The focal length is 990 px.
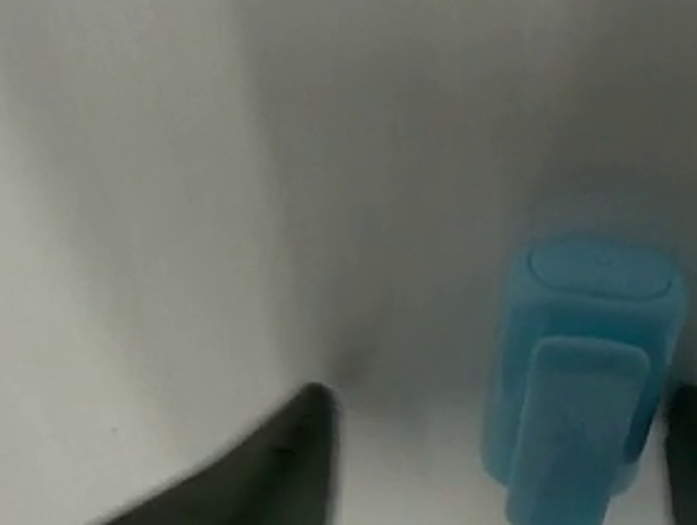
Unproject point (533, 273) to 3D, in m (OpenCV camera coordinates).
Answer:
(0.023, 0.001, 0.122)

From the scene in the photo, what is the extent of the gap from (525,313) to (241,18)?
0.049m

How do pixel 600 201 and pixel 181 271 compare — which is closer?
pixel 600 201

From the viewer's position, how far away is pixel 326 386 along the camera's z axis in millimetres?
153

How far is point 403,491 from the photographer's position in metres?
0.167

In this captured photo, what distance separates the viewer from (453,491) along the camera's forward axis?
165mm

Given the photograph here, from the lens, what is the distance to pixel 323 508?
138 millimetres

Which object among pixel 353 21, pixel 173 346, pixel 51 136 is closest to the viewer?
pixel 353 21

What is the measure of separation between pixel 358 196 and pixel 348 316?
2.2 cm

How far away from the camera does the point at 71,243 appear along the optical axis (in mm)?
145

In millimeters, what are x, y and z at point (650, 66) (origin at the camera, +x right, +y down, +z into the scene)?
(34, -22, 107)

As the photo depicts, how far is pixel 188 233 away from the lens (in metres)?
0.139

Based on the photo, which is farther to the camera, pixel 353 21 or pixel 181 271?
pixel 181 271

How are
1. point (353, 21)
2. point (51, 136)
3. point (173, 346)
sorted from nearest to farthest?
1. point (353, 21)
2. point (51, 136)
3. point (173, 346)

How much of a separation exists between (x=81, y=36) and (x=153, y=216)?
0.088 ft

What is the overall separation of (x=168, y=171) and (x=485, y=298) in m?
0.045

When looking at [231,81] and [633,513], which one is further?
[633,513]

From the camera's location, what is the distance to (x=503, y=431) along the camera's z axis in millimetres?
134

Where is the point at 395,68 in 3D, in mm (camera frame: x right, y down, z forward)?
(6, -23, 115)

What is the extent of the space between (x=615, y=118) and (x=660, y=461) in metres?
0.064

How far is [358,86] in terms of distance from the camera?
11.8 cm

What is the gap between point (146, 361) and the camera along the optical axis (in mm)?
158

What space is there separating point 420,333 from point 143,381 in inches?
1.86
